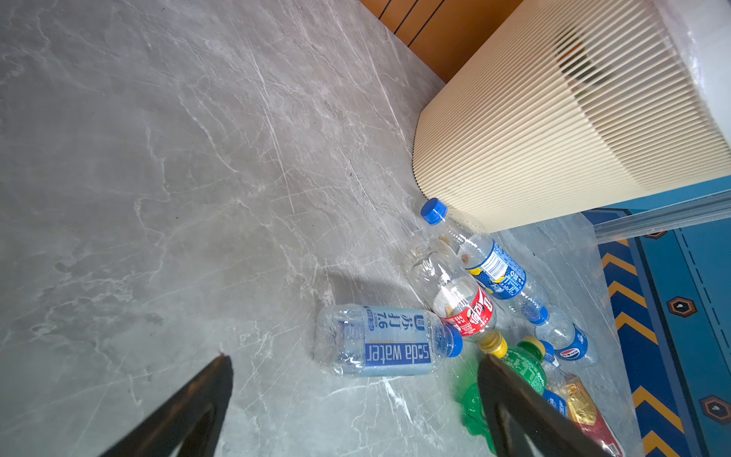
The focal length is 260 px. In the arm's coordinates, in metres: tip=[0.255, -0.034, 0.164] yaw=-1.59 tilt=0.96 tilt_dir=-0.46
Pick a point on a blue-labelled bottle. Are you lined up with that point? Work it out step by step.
Blue-labelled bottle: at (369, 340)
Spot straight below the gripper: (258, 350)
Gap right in the image ~ 0.074 m
Gap up in the image ~ 0.006 m
Image right, in the arm's axes = (cos(yaw), sin(yaw)) = (cos(-1.59), sin(-1.59)) = (-0.019, -1.000)
Image up, in the arm's axes = (-sin(yaw), cos(yaw)) = (1.000, -0.019)
Move = gap right * image right + gap up * image up = 0.074 * (-0.019, -1.000) + 0.006 * (1.000, -0.019) = (0.005, -0.074) m
New position = tip + move = (0.255, -0.034) + (0.005, -0.074) = (0.260, -0.108) m
Distance to move = sqrt(0.005**2 + (-0.074)**2) = 0.074 m
Lined up (within 0.02 m)? 0.074 >= 0.02, so no
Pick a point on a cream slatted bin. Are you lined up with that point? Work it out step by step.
Cream slatted bin: at (567, 124)
Spot straight below the gripper: (258, 350)
Gap right in the image ~ 0.211 m
Gap up in the image ~ 0.177 m
Image right, in the arm's axes = (cos(yaw), sin(yaw)) = (cos(-1.59), sin(-1.59)) = (-0.019, -1.000)
Image up, in the arm's axes = (-sin(yaw), cos(yaw)) = (1.000, -0.019)
Move = gap right * image right + gap up * image up = 0.211 * (-0.019, -1.000) + 0.177 * (1.000, -0.019) = (0.173, -0.214) m
New position = tip + move = (0.255, -0.034) + (0.173, -0.214) = (0.428, -0.248) m
Distance to move = sqrt(0.173**2 + (-0.214)**2) = 0.275 m
Lined up (within 0.02 m)? 0.275 >= 0.02, so no
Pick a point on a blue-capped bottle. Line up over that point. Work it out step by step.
Blue-capped bottle: at (514, 286)
Spot straight below the gripper: (258, 350)
Gap right in the image ~ 0.318 m
Gap up in the image ~ 0.065 m
Image right, in the arm's axes = (cos(yaw), sin(yaw)) = (cos(-1.59), sin(-1.59)) = (-0.019, -1.000)
Image up, in the arm's axes = (-sin(yaw), cos(yaw)) = (1.000, -0.019)
Move = gap right * image right + gap up * image up = 0.318 * (-0.019, -1.000) + 0.065 * (1.000, -0.019) = (0.059, -0.319) m
New position = tip + move = (0.255, -0.034) + (0.059, -0.319) = (0.314, -0.353) m
Distance to move = sqrt(0.059**2 + (-0.319)**2) = 0.324 m
Lined up to begin with (within 0.02 m)? 0.324 >= 0.02, so no
